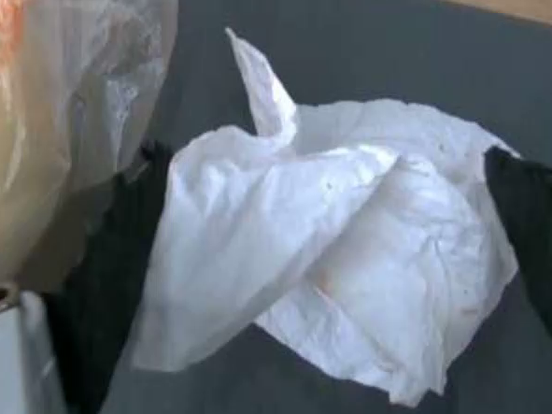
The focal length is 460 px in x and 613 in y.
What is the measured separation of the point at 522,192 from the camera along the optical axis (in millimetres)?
108

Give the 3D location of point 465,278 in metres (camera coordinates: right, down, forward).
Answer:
(0.042, 0.012, 0.099)

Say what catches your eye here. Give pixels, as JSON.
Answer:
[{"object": "crumpled white tissue", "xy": [333, 246]}]

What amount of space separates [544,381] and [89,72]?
0.139 meters

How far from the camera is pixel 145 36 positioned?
0.118 meters

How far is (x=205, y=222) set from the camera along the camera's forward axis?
0.094 meters

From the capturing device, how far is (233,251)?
3.72 inches

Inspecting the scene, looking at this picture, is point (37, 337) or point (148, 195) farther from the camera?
point (148, 195)

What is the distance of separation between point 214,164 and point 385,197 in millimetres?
38

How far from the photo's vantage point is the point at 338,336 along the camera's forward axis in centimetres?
12.2

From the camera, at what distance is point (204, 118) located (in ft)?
0.529

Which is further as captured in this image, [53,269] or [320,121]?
[320,121]

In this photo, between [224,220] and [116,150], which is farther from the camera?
[116,150]

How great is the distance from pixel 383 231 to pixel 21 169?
81 mm

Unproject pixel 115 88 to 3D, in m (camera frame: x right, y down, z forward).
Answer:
(-0.040, -0.022, 0.114)

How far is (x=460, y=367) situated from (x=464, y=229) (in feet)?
0.166

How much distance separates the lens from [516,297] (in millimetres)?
139

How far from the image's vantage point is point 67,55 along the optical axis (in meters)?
0.101
